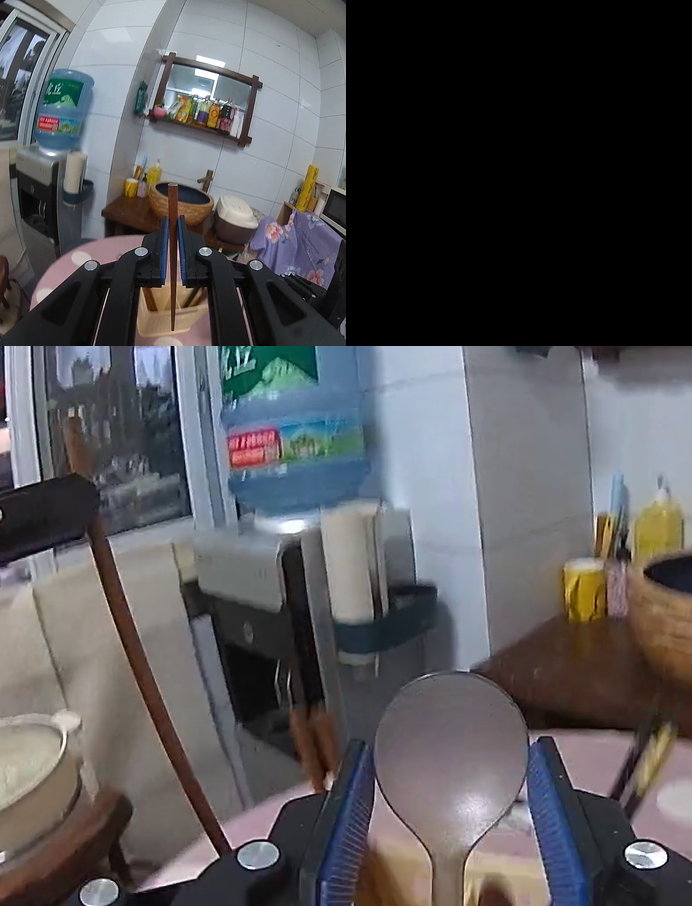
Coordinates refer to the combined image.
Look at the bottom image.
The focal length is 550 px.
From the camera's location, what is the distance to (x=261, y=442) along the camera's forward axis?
0.851 metres

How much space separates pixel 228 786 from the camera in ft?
3.924

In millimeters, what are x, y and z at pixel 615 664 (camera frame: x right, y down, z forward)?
(423, 62, 782)

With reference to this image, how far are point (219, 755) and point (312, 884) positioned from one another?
1161 mm

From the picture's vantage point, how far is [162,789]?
1092mm

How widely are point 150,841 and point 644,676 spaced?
3.391 ft

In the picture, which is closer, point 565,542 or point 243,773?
point 565,542

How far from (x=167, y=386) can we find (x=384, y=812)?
966 mm

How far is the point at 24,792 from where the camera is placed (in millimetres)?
554

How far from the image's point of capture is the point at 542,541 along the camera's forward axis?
3.200ft

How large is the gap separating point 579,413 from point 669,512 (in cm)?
29.0

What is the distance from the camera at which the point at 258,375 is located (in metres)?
0.811

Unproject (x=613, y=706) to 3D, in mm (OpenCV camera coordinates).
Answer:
(360, 114, 671)

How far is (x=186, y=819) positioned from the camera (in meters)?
1.133

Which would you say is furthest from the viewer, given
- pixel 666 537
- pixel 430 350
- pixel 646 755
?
pixel 666 537

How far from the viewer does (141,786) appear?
1.060 m

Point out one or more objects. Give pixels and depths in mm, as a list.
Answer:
- spoon [452, 771]: 119 mm

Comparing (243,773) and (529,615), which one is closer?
(529,615)
